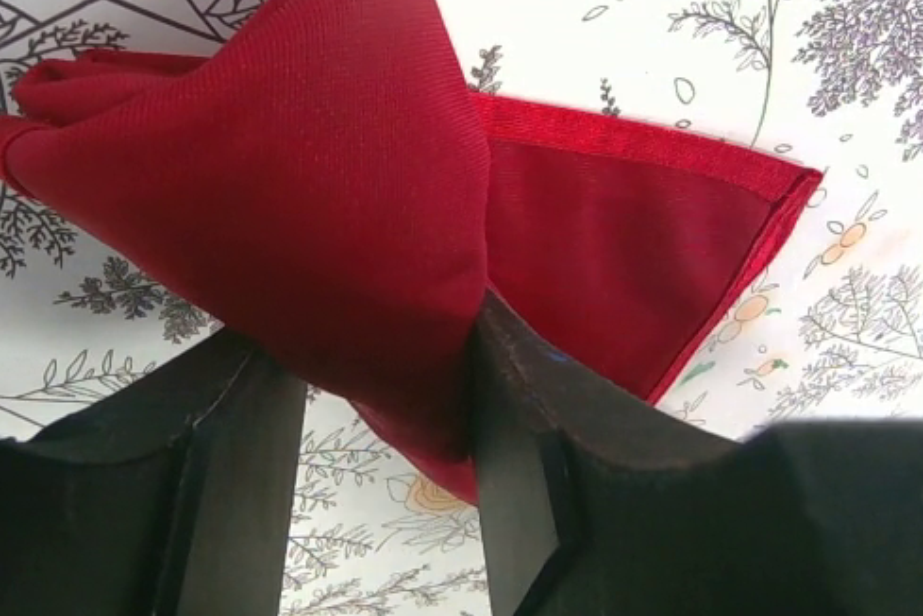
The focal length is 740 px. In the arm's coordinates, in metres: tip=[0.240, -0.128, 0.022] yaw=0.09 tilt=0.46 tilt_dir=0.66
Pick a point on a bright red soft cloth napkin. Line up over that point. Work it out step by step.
Bright red soft cloth napkin: at (297, 178)
Going straight down, the gripper lands at: (382, 294)
Offset right in the image ≈ -0.020 m
Offset up in the image ≈ 0.045 m
Image right, in the arm's axes = (cos(yaw), sin(yaw)) = (cos(0.09), sin(0.09)) = (0.996, 0.090)
Image up, in the arm's axes = (-sin(yaw), cos(yaw)) = (-0.090, 0.996)
Move = offset right × image right + offset up × image up = -0.020 × (0.996, 0.090) + 0.045 × (-0.090, 0.996) = (-0.024, 0.043) m
New position = tip + move = (0.240, -0.128) + (-0.024, 0.043) = (0.216, -0.085) m
Length of the move = √((-0.024)² + 0.043²) = 0.049 m
Lined up before the move (within 0.02 m)? 0.049 ≥ 0.02, so no
